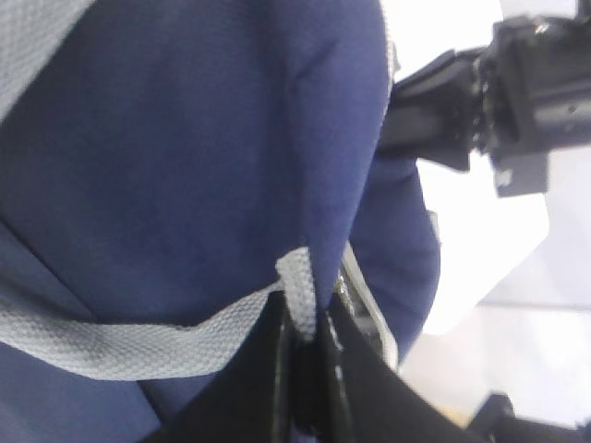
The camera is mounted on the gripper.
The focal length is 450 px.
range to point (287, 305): 105 mm.
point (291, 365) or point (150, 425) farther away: Point (150, 425).
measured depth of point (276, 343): 89 mm.
